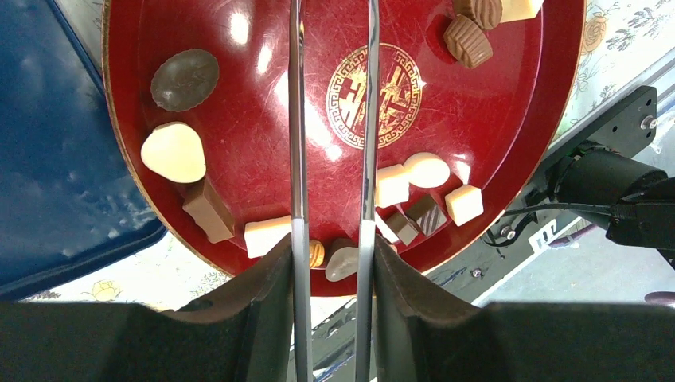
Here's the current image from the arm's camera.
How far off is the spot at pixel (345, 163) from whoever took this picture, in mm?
About 243 mm.
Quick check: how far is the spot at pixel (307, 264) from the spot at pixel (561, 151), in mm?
It's about 300 mm.
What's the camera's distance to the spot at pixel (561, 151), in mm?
315 mm from the camera.
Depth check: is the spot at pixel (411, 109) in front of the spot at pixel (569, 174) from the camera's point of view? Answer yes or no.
Yes.
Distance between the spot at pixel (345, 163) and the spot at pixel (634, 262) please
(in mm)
About 484 mm apart.
